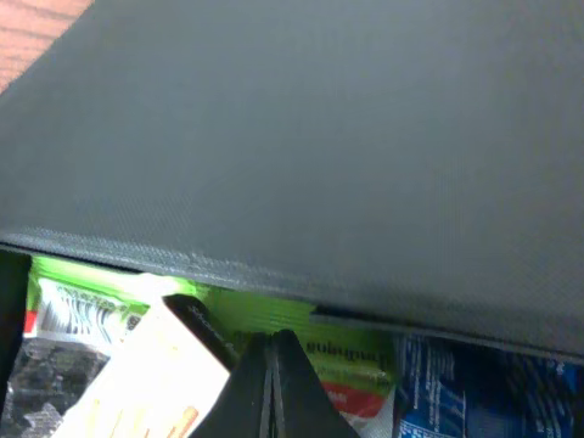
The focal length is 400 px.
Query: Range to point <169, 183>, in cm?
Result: 10.0
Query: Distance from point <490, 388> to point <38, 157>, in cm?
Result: 14.5
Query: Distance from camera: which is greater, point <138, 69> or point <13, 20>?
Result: point <13, 20>
